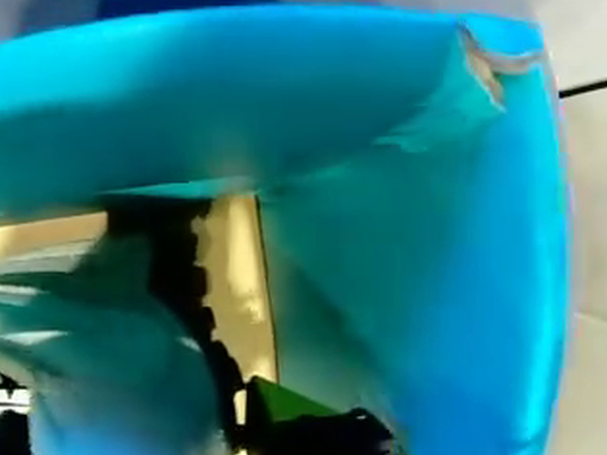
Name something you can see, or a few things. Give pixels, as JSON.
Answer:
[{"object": "shoe", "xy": [120, 417]}]

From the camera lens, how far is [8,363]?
2.25 inches

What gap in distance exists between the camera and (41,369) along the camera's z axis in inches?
2.29

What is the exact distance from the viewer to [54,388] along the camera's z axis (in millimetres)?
55

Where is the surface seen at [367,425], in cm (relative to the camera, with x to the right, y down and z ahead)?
(1.7, 4.4, 8.5)

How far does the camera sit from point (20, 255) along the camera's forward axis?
13.1 cm

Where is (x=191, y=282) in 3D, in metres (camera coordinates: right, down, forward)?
(-0.045, 0.022, 0.159)

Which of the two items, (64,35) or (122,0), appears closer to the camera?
(64,35)

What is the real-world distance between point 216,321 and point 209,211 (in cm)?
4.6

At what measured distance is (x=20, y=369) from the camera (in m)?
0.06

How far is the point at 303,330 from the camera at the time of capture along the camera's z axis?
13.7 cm

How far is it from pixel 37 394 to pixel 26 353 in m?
0.01

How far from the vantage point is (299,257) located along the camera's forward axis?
13.3 cm

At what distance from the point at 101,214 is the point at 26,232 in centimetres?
3.4

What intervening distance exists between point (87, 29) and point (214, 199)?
13.2cm

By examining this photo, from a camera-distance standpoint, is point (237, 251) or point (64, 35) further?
point (237, 251)

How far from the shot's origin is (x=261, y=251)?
170mm
